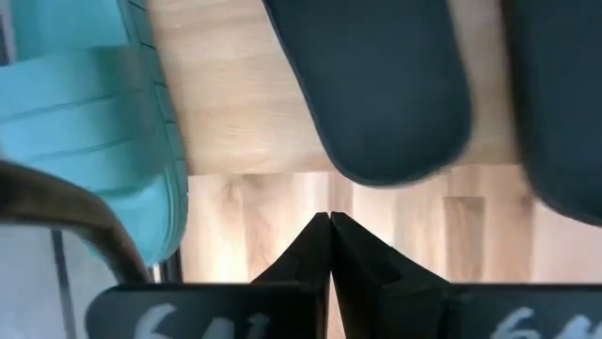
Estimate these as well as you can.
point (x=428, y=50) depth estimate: 15 cm
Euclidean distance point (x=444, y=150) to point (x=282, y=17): 12 cm
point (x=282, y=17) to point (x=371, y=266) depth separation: 11 cm
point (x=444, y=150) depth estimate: 16 cm
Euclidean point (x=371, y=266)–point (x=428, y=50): 13 cm
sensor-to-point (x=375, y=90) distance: 17 cm
